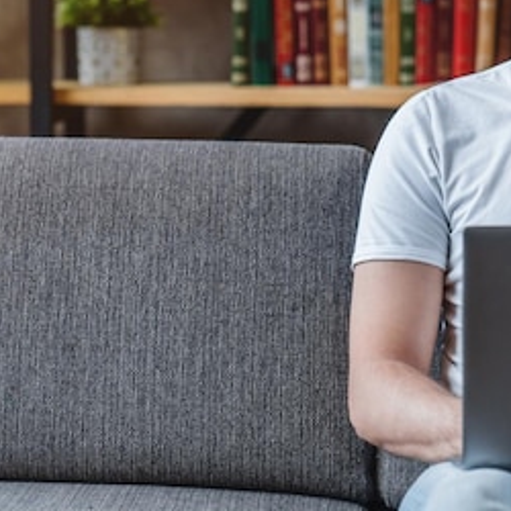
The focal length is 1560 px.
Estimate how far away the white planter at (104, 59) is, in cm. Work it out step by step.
Endpoints: (76, 55), (138, 55)
Actual span: about 12.3 cm
Span in the image = 138 - 76 = 62 px
Depth = focal length * actual span / span in the image = 1560 * 12.3 / 62 = 309.5 cm
